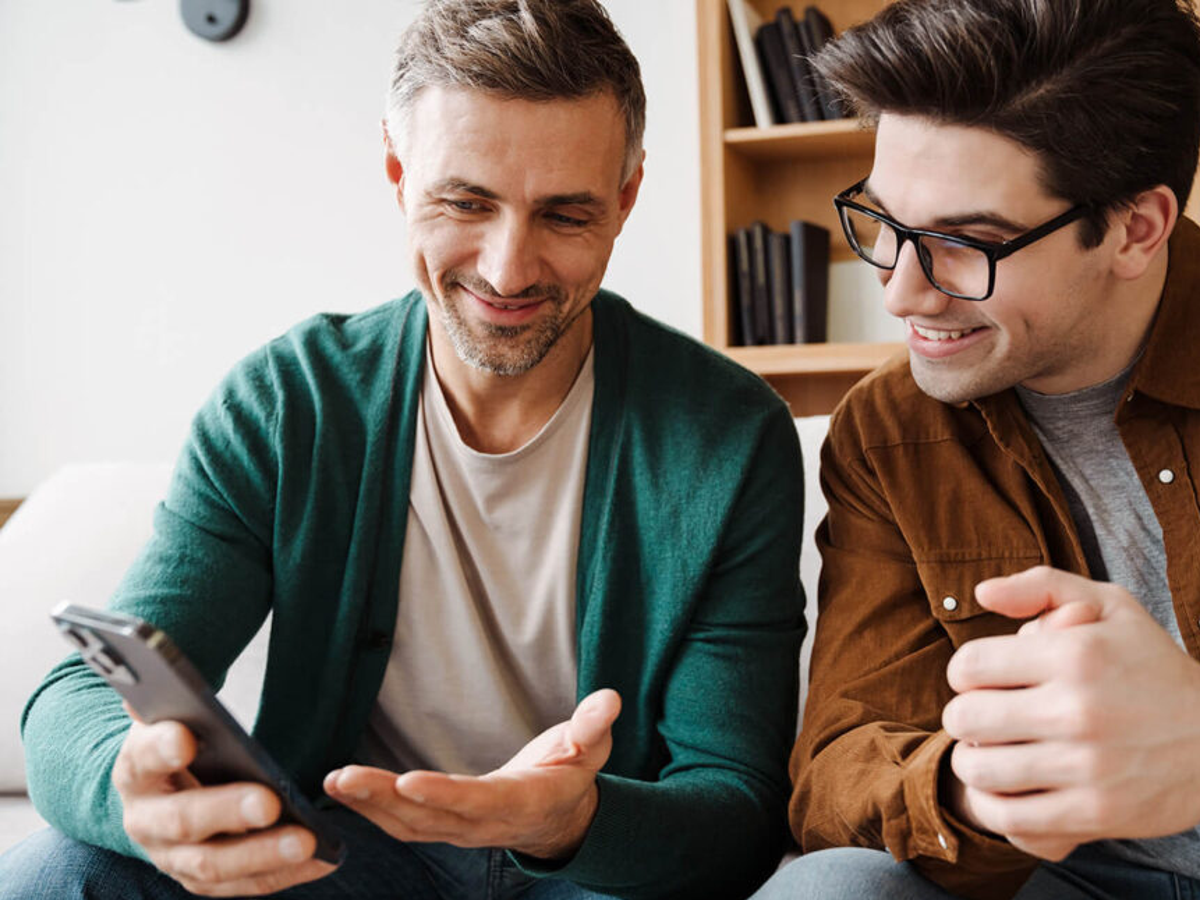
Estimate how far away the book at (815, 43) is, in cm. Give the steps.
Endpoints: (811, 5), (839, 119)
Physical span ≈ 24.0 cm
Apparent span = √((839 − 811)² + (119 − 5)²) = 117 px
Focal length ≈ 1300 px
Distance = focal length × physical span ÷ apparent span = 1300 × 24.0 ÷ 117 = 266.7 cm
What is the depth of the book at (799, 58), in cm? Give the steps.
Endpoints: (784, 8), (816, 120)
Physical span ≈ 24.0 cm
Apparent span = √((816 − 784)² + (120 − 8)²) = 116 px
Distance = focal length × physical span ÷ apparent span = 1300 × 24.0 ÷ 116 = 269.0 cm
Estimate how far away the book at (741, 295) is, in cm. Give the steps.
Endpoints: (739, 228), (744, 347)
Physical span ≈ 25.1 cm
Apparent span = √((744 − 739)² + (347 − 228)²) = 119 px
Distance = focal length × physical span ÷ apparent span = 1300 × 25.1 ÷ 119 = 274.2 cm
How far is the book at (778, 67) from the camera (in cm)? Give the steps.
Endpoints: (765, 23), (791, 123)
Physical span ≈ 21.5 cm
Apparent span = √((791 − 765)² + (123 − 23)²) = 103 px
Distance = focal length × physical span ÷ apparent span = 1300 × 21.5 ÷ 103 = 271.4 cm
